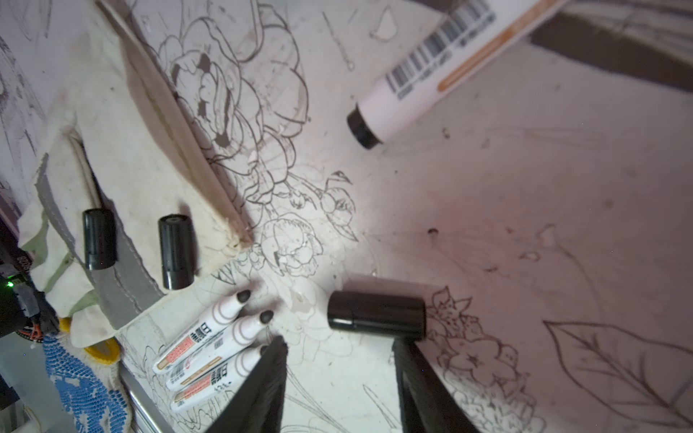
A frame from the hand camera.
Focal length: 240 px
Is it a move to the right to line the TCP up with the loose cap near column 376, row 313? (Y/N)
Y
